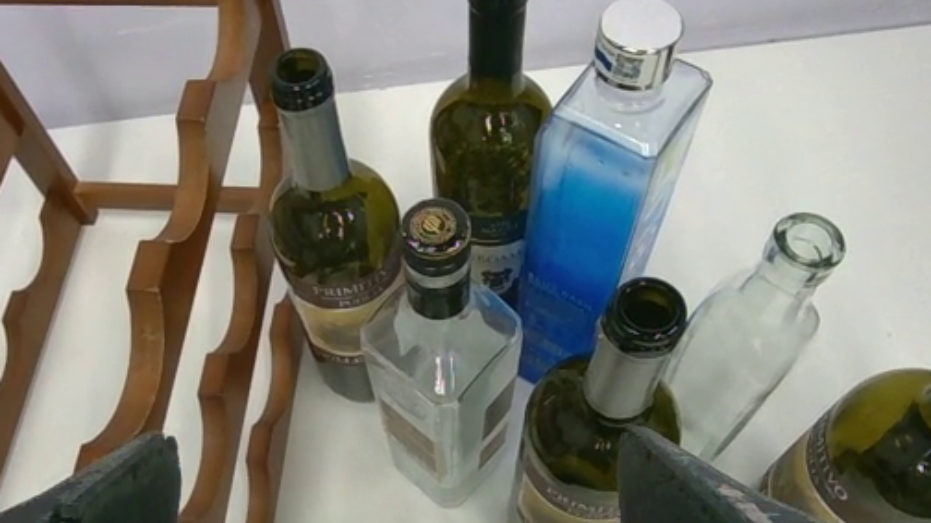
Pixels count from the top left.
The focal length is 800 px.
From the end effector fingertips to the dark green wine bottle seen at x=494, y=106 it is 331 millimetres.
